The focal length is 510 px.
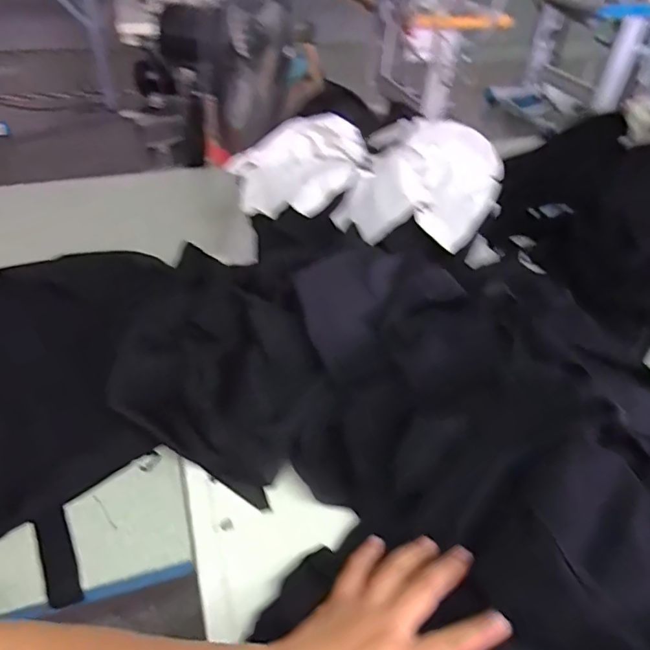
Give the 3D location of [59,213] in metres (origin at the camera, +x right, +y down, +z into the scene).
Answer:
(-0.541, -0.227, 1.029)

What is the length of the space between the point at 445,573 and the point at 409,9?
9.040 feet

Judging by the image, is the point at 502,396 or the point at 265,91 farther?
the point at 265,91

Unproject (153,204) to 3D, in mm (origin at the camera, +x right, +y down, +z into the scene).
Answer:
(-358, -251, 1056)

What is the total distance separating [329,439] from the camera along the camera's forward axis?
1.624ft

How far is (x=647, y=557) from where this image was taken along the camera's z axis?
0.368m

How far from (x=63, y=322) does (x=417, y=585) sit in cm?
52.4

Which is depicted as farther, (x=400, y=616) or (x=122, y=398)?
(x=122, y=398)

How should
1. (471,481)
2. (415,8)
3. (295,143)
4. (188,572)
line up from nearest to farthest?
(471,481), (188,572), (295,143), (415,8)

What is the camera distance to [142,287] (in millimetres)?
680

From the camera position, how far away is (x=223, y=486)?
0.496 m

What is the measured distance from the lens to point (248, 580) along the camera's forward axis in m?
0.441

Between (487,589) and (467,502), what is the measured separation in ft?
0.205

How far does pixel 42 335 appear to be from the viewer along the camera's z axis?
63.0 centimetres

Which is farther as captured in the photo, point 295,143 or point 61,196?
point 61,196

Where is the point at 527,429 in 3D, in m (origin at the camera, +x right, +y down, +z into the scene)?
(0.165, 0.085, 0.411)

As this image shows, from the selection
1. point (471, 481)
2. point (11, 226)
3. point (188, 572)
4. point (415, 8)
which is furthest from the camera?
point (415, 8)

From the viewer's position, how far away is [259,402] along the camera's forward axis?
527mm

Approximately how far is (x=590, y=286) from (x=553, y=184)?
0.683 feet

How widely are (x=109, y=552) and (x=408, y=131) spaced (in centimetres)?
62.7

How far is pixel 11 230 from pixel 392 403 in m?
0.909

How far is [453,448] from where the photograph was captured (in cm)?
42.9

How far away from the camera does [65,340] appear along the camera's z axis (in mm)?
618
